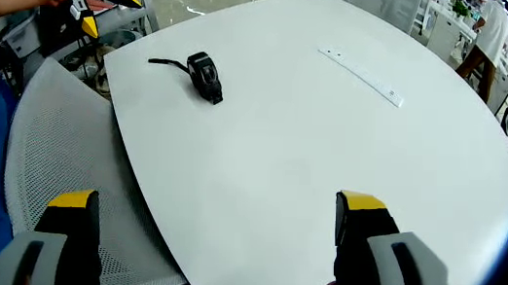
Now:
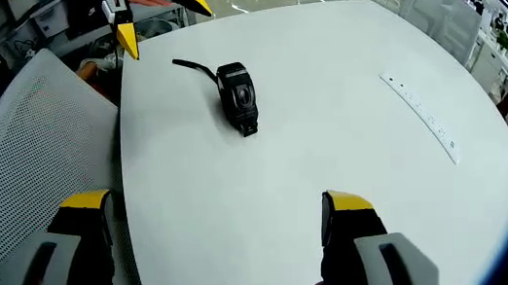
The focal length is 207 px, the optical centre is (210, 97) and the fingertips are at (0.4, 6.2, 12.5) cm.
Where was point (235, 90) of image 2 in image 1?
[203, 71]
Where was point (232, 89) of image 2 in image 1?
[200, 71]
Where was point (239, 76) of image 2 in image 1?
[204, 60]
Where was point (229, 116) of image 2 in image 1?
[201, 92]
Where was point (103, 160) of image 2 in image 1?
[107, 148]
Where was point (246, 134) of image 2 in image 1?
[215, 102]
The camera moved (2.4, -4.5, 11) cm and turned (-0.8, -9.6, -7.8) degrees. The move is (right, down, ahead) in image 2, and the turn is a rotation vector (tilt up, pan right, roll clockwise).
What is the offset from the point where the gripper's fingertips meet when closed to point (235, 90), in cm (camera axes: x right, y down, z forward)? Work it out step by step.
In image 1: (203, 71)
Lens distortion: small
Without the rotation = (203, 71) rotated by (0.8, 9.6, 7.8) degrees = (242, 69)
Disparity in y = 69 - 90 = -21 px
Pixels from centre = 69 - 97 = -28 px
Depth = (focal length × move down - pixels from centre × move ahead) / disparity = (207 × (-4.5) - (-28) × 11) / (-21) = (-931.5 - (-308)) / (-21) = -623.5 / (-21) = 29.7 cm
Right of the camera = (x - centre x) × depth / focal length = (235 - 210) × 29.7 / 207 = 3.6 cm
Down from the camera = (y - centre y) × depth / focal length = (90 - 97) × 29.7 / 207 = -1.0 cm
Offset = (right, down, depth) - fingertips = (3.6, -1.0, 29.7) - (0.4, 6.2, 12.5) = (3.2, -7.2, 17.2) cm
If I closed now, would that point be between the fingertips? no
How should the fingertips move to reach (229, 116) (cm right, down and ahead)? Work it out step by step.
In image 1: (201, 92)
Lens distortion: small
Without the rotation = (201, 92) rotated by (0.8, 9.6, 7.8) degrees = (237, 90)
Disparity in y = 90 - 116 = -26 px
Pixels from centre = 90 - 97 = -7 px
Depth = (focal length × move down - pixels from centre × move ahead) / disparity = (207 × (-4.5) - (-7) × 11) / (-26) = (-931.5 - (-77)) / (-26) = -854.5 / (-26) = 32.9 cm
Right of the camera = (x - centre x) × depth / focal length = (229 - 210) × 32.9 / 207 = 3.0 cm
Down from the camera = (y - centre y) × depth / focal length = (116 - 97) × 32.9 / 207 = 3.0 cm
Offset = (right, down, depth) - fingertips = (3.0, 3.0, 32.9) - (0.4, 6.2, 12.5) = (2.6, -3.2, 20.4) cm
If I closed now, would that point be between the fingertips? no
